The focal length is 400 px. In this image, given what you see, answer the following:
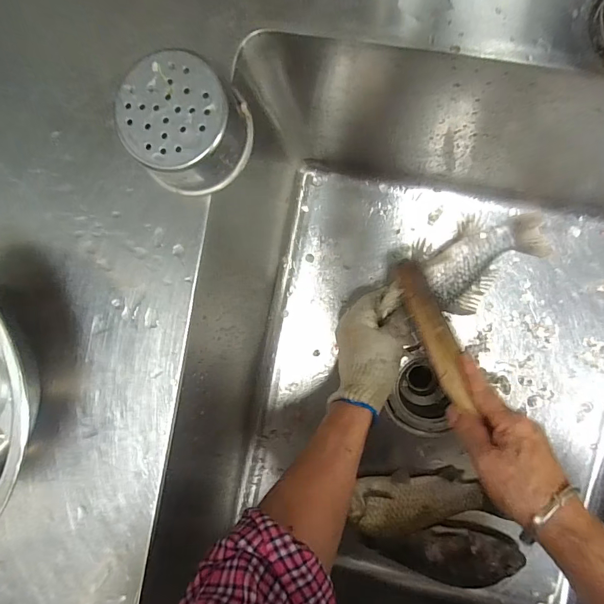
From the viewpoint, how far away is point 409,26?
23.7cm

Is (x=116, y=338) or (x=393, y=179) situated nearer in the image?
(x=116, y=338)

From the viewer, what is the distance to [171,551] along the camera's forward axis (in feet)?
1.048

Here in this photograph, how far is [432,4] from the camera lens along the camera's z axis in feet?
0.762

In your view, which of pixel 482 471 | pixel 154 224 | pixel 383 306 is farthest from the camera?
pixel 383 306

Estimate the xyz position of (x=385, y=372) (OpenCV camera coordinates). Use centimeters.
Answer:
(8.6, 7.3, 41.5)

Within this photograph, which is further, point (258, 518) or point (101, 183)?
point (258, 518)

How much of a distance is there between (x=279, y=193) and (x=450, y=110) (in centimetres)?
22.7

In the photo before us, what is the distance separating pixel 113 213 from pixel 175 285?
0.206 ft

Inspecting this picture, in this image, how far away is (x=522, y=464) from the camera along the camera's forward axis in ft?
1.014

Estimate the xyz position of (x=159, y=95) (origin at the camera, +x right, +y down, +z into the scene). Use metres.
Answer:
(-0.076, -0.111, 0.214)

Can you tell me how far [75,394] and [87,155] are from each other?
15.9cm

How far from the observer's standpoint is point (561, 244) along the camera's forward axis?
18.98 inches

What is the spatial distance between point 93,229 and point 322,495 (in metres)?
0.268

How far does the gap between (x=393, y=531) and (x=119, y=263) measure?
17.99 inches

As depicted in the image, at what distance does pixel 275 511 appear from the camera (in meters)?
0.321

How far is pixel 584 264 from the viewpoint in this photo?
1.584ft

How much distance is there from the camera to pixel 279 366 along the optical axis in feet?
1.727

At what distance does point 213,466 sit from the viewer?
1.337 ft

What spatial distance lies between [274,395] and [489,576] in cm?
33.6

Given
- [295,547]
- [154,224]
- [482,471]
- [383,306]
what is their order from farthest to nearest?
[383,306], [482,471], [295,547], [154,224]

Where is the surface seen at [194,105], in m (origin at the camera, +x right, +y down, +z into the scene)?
(-0.057, -0.104, 0.212)

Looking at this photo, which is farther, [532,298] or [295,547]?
[532,298]
